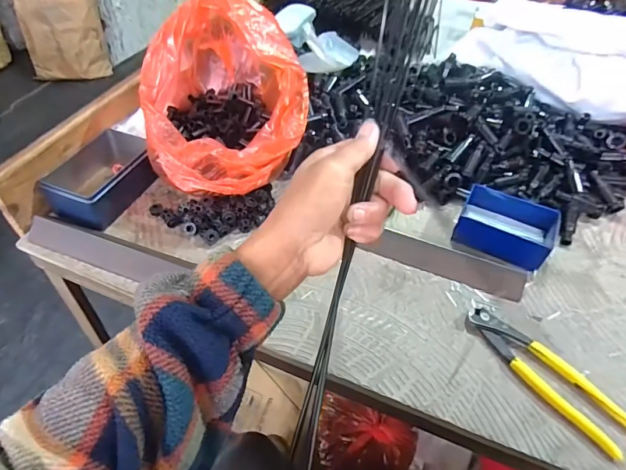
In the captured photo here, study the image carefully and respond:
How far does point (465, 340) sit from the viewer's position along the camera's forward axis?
483mm

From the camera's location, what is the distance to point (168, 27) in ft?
1.901

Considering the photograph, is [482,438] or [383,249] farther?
[383,249]

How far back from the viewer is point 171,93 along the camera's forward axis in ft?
2.075

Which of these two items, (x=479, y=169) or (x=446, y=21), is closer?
(x=479, y=169)

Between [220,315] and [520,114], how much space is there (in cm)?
62.0

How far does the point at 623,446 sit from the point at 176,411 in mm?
416

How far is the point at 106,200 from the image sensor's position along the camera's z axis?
56.0 centimetres

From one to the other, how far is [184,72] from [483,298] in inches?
21.78

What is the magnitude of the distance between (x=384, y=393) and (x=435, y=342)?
0.281ft

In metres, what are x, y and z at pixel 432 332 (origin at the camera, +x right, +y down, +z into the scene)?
(0.130, 0.107, 0.488)

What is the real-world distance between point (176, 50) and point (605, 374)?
26.34 inches

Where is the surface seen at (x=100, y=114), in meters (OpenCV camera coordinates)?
(-0.333, -0.190, 0.606)

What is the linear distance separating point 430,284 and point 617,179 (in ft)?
1.305

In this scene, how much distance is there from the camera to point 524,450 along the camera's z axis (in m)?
0.411

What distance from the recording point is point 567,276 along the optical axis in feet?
1.859

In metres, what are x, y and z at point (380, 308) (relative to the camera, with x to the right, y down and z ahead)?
(0.076, 0.084, 0.505)

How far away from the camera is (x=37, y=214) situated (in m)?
0.552

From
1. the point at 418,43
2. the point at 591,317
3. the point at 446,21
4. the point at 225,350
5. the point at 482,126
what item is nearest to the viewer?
the point at 225,350

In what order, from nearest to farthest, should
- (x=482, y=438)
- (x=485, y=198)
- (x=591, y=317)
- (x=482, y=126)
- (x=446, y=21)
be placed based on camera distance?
(x=482, y=438), (x=591, y=317), (x=485, y=198), (x=482, y=126), (x=446, y=21)

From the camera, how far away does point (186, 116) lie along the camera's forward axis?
0.648m

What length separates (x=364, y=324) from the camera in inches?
19.19

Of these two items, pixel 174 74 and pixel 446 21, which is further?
pixel 446 21
